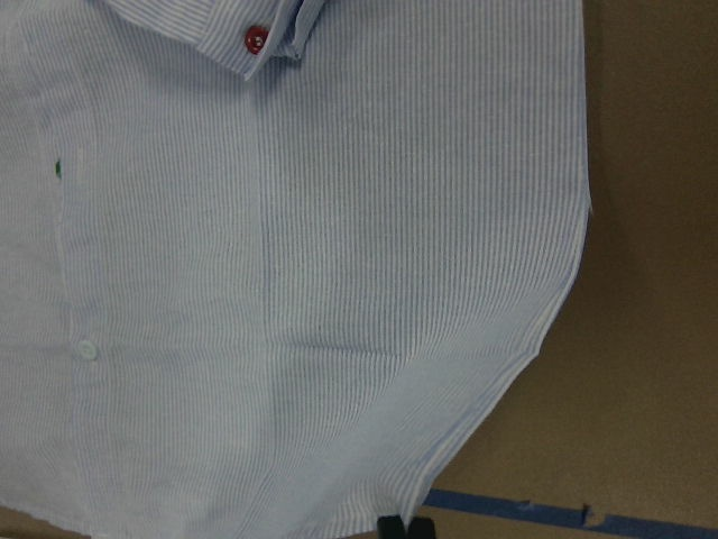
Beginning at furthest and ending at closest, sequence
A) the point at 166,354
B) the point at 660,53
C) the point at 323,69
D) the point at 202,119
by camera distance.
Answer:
the point at 166,354, the point at 202,119, the point at 323,69, the point at 660,53

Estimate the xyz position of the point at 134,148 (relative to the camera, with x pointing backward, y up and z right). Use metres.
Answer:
(-0.283, 0.065, -0.123)

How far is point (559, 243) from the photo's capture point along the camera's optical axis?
22.6 cm

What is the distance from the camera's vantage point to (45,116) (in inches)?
11.68

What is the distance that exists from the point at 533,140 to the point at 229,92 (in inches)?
5.91

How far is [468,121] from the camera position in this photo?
234mm

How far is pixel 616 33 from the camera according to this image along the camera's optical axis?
0.703 ft

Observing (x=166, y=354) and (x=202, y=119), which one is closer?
(x=202, y=119)

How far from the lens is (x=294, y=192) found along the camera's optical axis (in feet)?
0.86

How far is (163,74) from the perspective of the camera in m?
0.27

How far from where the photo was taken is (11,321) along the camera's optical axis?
1.069ft

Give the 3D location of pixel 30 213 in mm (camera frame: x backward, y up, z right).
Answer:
(-310, 32, -198)

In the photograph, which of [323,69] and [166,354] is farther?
[166,354]

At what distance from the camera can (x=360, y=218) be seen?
253 mm

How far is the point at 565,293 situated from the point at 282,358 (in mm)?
144

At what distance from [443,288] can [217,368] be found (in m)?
0.13

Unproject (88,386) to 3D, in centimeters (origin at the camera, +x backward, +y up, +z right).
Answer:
(-31.5, -7.2, -16.5)

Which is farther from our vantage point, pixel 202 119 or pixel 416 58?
pixel 202 119

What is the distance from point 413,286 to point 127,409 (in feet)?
0.62

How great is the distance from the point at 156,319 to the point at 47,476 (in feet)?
0.47

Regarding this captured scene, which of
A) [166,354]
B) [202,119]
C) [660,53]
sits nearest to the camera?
[660,53]

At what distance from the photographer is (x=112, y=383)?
309 mm

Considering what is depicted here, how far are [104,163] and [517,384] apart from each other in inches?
9.80
